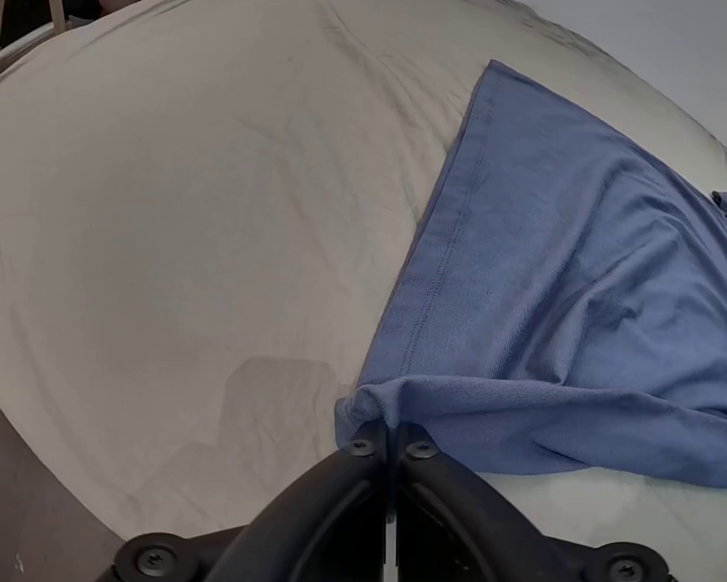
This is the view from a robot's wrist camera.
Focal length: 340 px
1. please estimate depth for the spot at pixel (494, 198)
22.1 cm
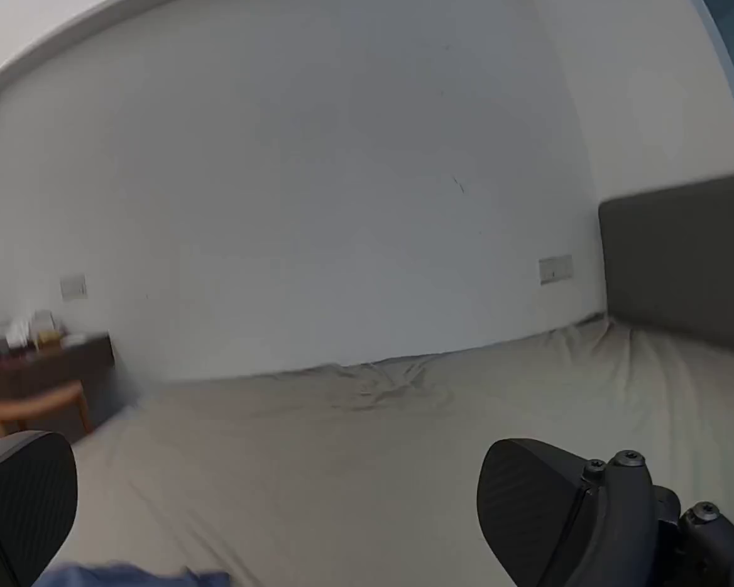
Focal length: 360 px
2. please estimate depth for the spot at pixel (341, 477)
68.9 cm
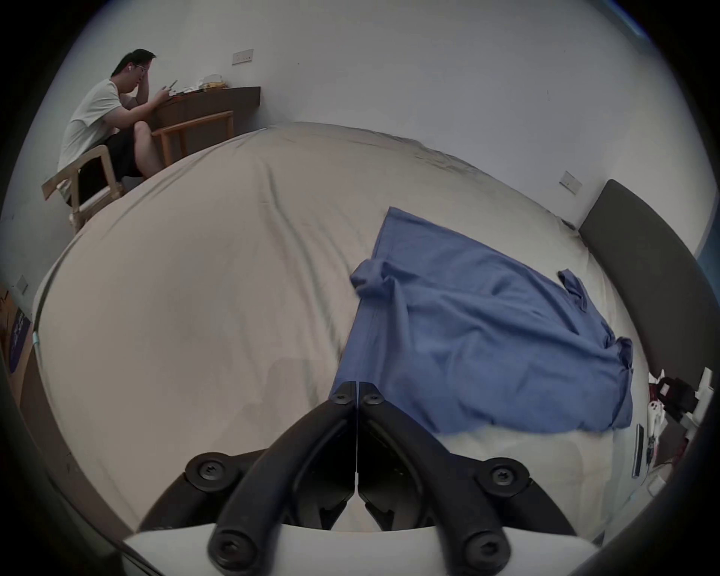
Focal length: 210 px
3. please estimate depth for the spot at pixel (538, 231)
56.1 cm
